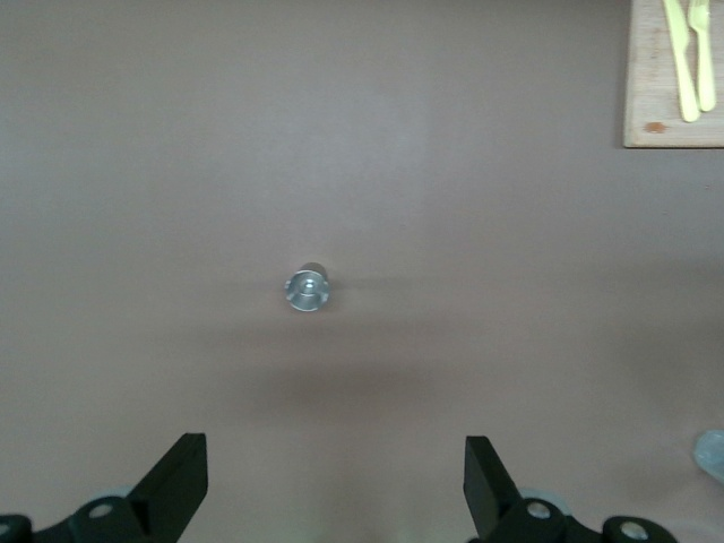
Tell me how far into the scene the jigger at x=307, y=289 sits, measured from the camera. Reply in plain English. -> The depth is 51.4 cm.
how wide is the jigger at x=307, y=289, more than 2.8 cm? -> yes
